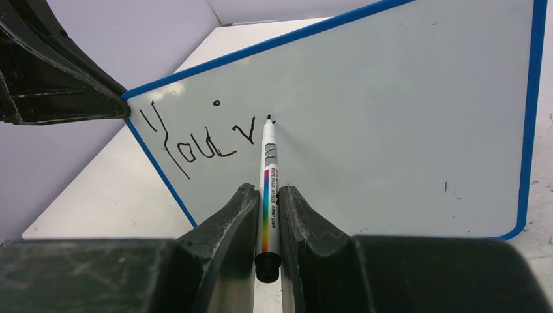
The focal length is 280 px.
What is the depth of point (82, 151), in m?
0.651
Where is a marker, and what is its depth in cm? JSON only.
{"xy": [267, 252], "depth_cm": 10.4}
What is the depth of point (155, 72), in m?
0.752
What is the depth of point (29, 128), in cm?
56.5
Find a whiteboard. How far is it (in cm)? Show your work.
Location: (394, 88)
Endpoints: (132, 109), (535, 119)
Apparent size = sqrt((535 - 132)^2 + (119 - 109)^2) = 403 px
Physical size: about 30.0 cm
Depth = focal length * physical size / apparent size = 280 * 30.0 / 403 = 20.8 cm
